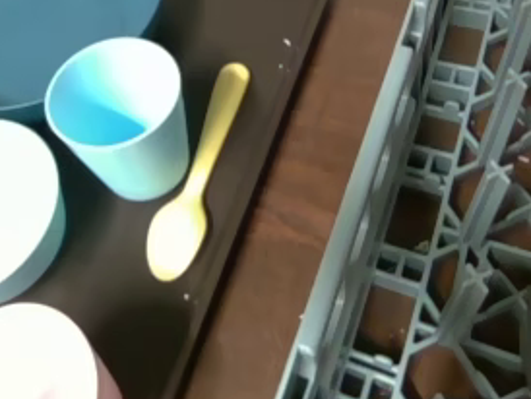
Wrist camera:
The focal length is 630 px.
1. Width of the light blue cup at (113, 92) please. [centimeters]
10 cm.
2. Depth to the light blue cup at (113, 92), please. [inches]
15 in.
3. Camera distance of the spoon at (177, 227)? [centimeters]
38 cm.
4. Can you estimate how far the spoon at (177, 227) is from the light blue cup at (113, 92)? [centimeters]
9 cm.
